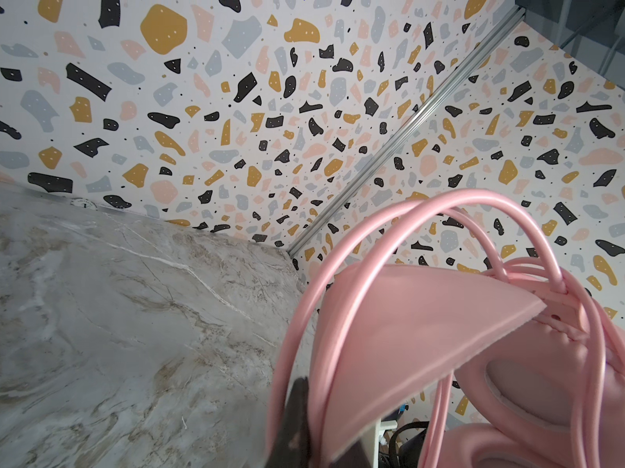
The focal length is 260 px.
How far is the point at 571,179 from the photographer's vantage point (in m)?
0.627

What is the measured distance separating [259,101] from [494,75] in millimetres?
665

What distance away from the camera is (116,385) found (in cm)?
35.8

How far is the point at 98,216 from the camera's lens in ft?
1.690

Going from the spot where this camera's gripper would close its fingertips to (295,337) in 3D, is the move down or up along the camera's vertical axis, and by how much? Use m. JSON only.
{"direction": "up", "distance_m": 0.022}

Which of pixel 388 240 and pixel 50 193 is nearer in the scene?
pixel 388 240

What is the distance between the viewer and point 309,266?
3.210 feet

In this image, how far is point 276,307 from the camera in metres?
0.713

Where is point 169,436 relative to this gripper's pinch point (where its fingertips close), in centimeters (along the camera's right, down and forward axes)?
(-20.0, 20.8, 26.8)

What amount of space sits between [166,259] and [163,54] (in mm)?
346

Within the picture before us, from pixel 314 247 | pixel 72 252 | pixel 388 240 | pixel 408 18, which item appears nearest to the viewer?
pixel 388 240

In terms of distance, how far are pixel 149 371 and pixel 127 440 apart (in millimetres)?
85

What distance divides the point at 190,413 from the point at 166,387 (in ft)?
0.171

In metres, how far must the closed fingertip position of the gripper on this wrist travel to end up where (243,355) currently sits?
0.499

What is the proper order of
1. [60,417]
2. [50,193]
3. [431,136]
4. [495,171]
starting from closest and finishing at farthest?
[60,417], [50,193], [495,171], [431,136]

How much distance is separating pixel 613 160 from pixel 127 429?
1.046m

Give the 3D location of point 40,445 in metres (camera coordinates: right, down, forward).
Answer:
(-0.288, 0.210, 0.279)

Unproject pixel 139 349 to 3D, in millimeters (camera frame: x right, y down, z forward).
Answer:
(-266, 167, 409)

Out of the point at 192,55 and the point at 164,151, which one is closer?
the point at 192,55

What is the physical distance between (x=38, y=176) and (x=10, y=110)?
0.109 meters

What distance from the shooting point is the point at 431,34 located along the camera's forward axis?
65.5 cm

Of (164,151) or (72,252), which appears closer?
(72,252)

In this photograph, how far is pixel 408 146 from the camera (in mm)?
846

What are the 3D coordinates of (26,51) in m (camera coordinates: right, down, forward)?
(-0.375, -0.225, 0.374)

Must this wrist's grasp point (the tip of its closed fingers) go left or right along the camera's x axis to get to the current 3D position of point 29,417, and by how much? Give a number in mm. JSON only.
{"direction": "left", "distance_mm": 309}

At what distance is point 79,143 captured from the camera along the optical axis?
18.58 inches

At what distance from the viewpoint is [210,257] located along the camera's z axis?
65.7cm
